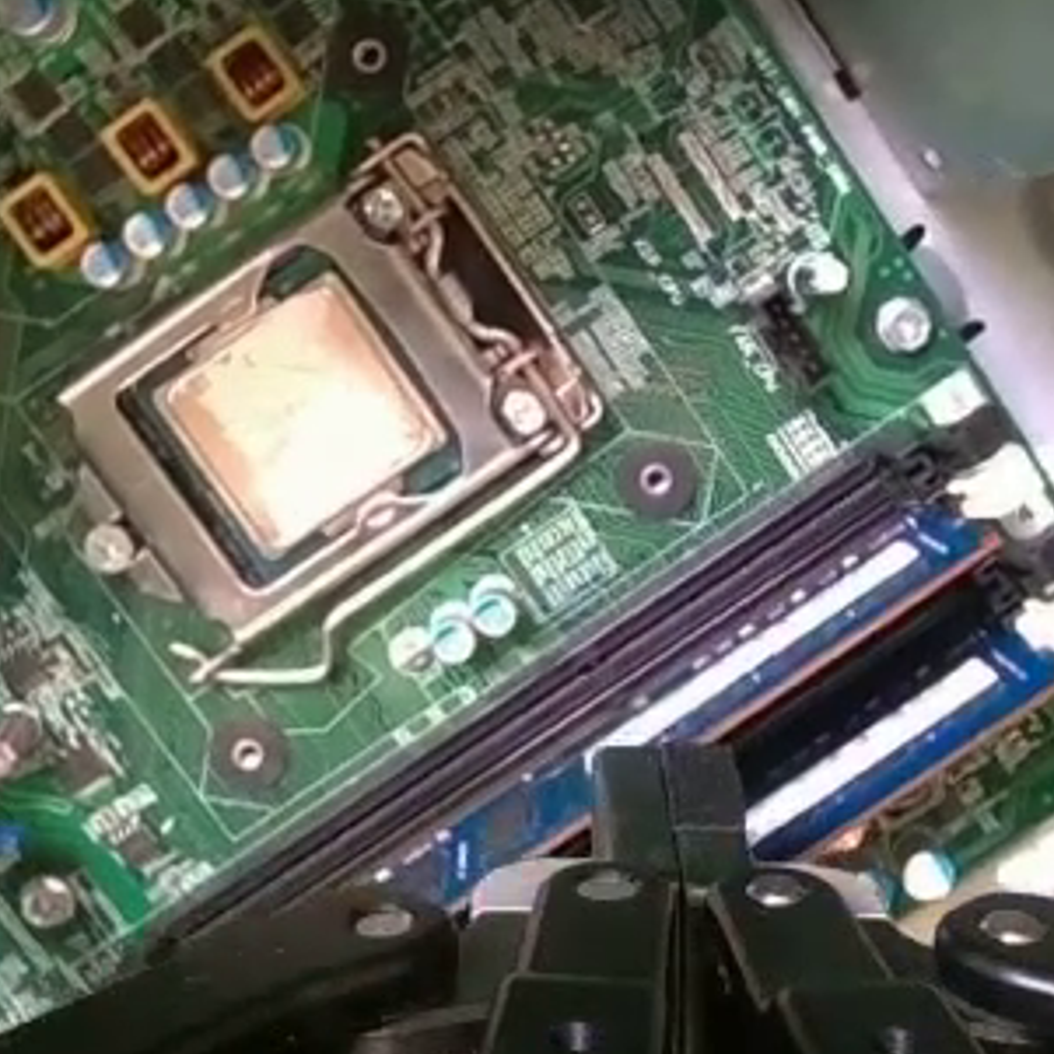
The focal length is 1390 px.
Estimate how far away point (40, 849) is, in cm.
21.2
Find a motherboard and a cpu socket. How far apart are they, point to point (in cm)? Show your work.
Motherboard: pixel (194, 327), depth ~ 19.9 cm
Cpu socket: pixel (344, 407), depth ~ 20.0 cm
Difference in the image plane ~ 2.5 cm
Depth difference = 20.0 - 19.9 = 0.1 cm
Straight-line distance = sqrt(difference in the image plane**2 + depth difference**2) = sqrt(2.5**2 + 0.1**2) = 2.5 cm
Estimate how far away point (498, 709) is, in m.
0.204
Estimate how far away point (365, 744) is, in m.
0.211
